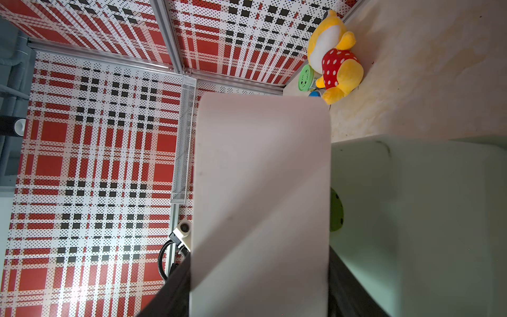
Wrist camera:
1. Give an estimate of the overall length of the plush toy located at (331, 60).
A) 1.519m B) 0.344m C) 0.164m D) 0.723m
C
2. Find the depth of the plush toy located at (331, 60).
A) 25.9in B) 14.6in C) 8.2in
B
